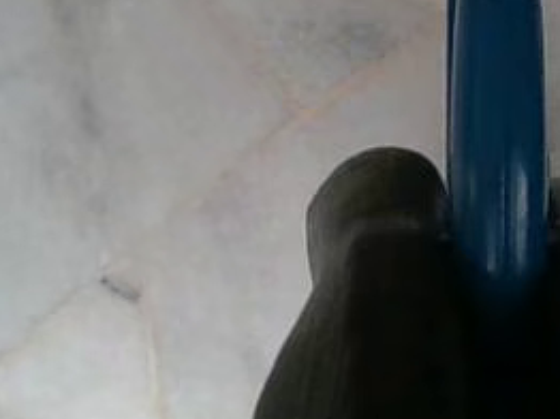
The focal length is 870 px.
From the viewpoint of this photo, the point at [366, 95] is 64 cm away.
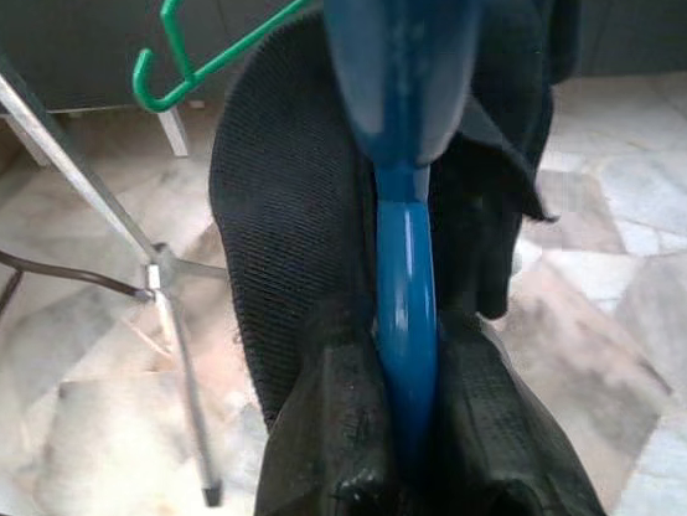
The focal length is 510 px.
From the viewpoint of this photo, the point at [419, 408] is 7 cm away.
